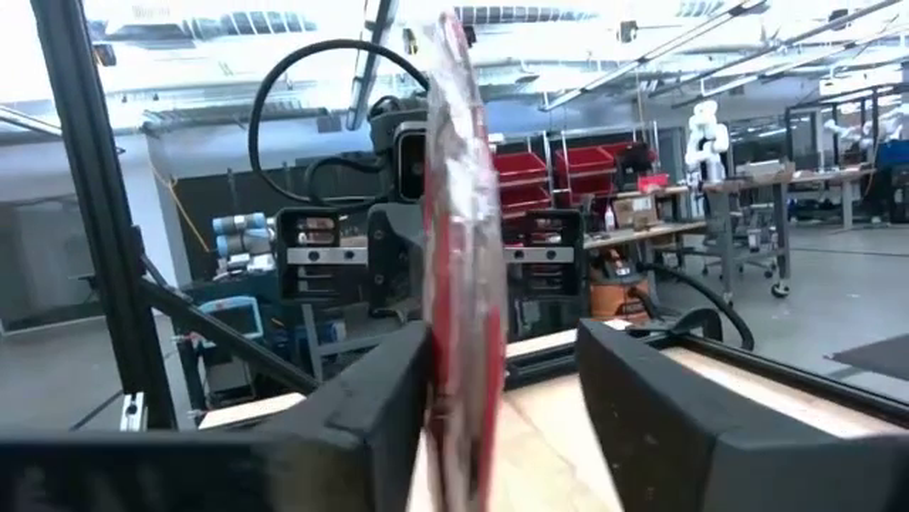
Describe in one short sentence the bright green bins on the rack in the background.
The bins on the rack are red, not bright green.
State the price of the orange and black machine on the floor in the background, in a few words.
Can't tell from the photo.
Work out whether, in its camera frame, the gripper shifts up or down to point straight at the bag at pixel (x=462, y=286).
Up.
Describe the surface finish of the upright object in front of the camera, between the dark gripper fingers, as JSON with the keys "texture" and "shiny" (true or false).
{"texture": "crinkled", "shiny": true}
